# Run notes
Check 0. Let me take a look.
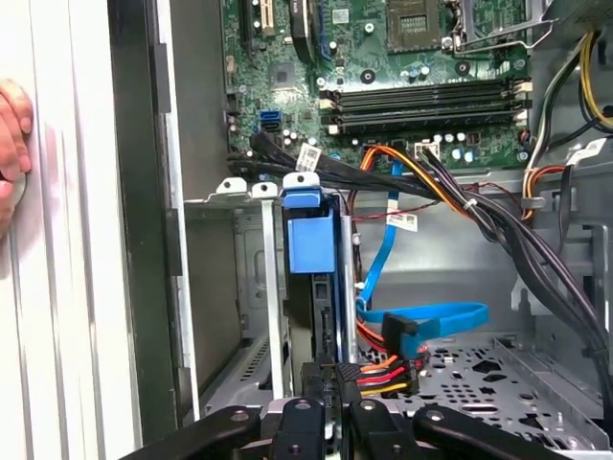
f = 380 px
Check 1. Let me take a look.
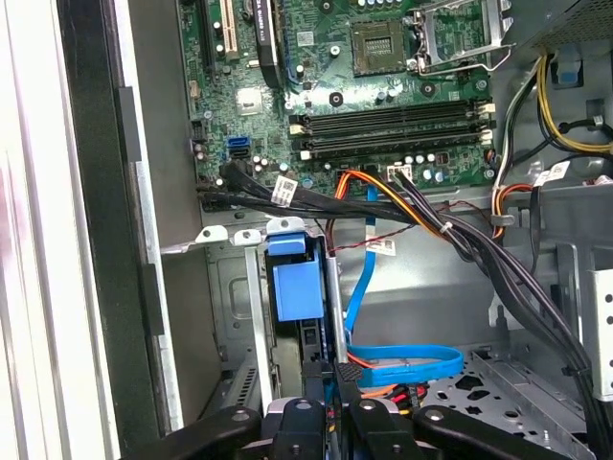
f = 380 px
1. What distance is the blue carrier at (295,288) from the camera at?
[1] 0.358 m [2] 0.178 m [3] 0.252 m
[2] 0.178 m
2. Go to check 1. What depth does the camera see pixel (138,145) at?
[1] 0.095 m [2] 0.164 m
[2] 0.164 m
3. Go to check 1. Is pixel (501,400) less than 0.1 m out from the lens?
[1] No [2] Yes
[1] No
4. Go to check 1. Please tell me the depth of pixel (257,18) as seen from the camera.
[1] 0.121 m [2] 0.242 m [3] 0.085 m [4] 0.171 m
[2] 0.242 m
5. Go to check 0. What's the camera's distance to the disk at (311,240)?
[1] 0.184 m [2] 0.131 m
[1] 0.184 m
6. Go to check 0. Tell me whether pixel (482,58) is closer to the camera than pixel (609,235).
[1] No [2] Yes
[1] No
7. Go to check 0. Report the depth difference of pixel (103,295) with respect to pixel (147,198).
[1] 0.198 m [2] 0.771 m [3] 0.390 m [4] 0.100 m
[1] 0.198 m
